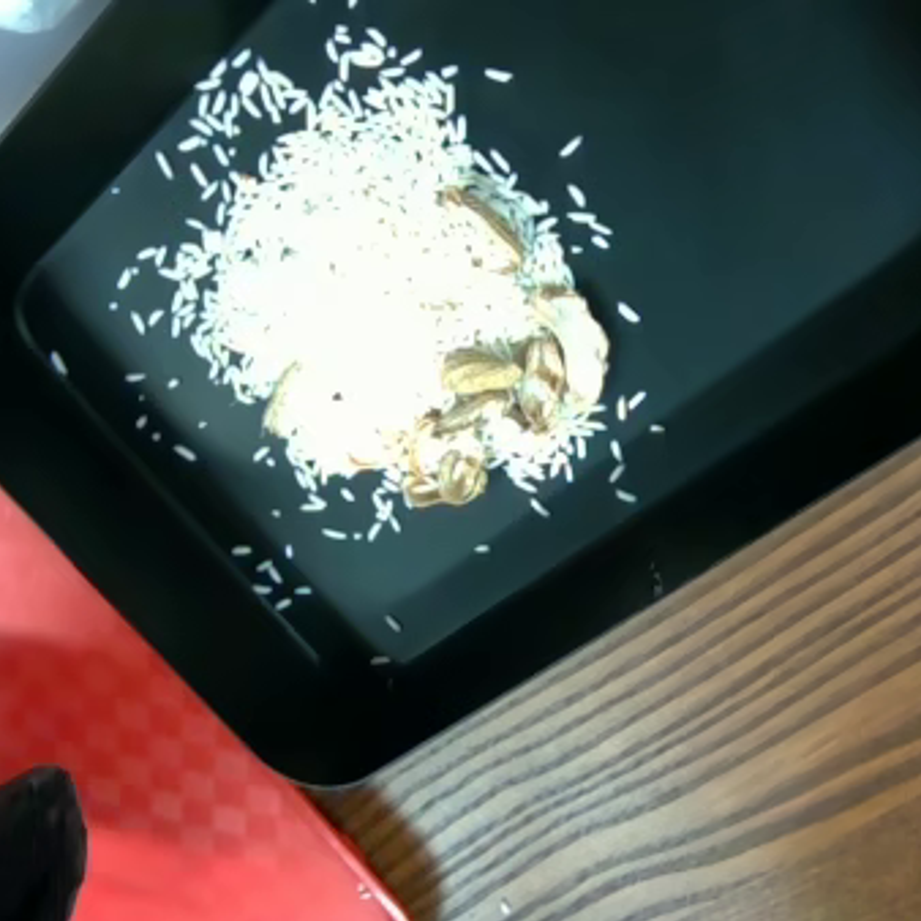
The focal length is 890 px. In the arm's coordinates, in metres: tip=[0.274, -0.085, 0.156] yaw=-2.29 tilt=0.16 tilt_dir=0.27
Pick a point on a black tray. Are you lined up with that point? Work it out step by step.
Black tray: pixel (889, 175)
Where the gripper would land: (585, 421)
Error right in the picture ≈ 0.072 m
Error up in the picture ≈ 0.065 m
Picture right, in the arm's axes = (cos(yaw), sin(yaw)) = (cos(-2.29), sin(-2.29)) = (-0.659, -0.752)
Picture up, in the arm's axes = (-sin(yaw), cos(yaw)) = (0.752, -0.659)
Move = error right × picture right + error up × picture up = 0.072 × (-0.659, -0.752) + 0.065 × (0.752, -0.659) = (0.001, -0.097) m
Target = tip + move = (0.274, -0.085) + (0.001, -0.097) = (0.275, -0.182) m
Distance to move = √(0.001² + (-0.097)²) = 0.097 m
Lined up (within 0.02 m)? 0.097 ≥ 0.02, so no
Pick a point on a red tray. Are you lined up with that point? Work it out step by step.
Red tray: pixel (6, 677)
Where the gripper would land: (585, 421)
Error right in the picture ≈ -0.205 m
Error up in the picture ≈ -0.105 m
Picture right, in the arm's axes = (cos(yaw), sin(yaw)) = (cos(-2.29), sin(-2.29)) = (-0.659, -0.752)
Picture up, in the arm's axes = (-sin(yaw), cos(yaw)) = (0.752, -0.659)
Move = error right × picture right + error up × picture up = -0.205 × (-0.659, -0.752) + (-0.105) × (0.752, -0.659) = (0.056, 0.223) m
Target = tip + move = (0.274, -0.085) + (0.056, 0.223) = (0.330, 0.138) m
Distance to move = √(0.056² + 0.223²) = 0.230 m
Lined up (within 0.02 m)? 0.230 ≥ 0.02, so no
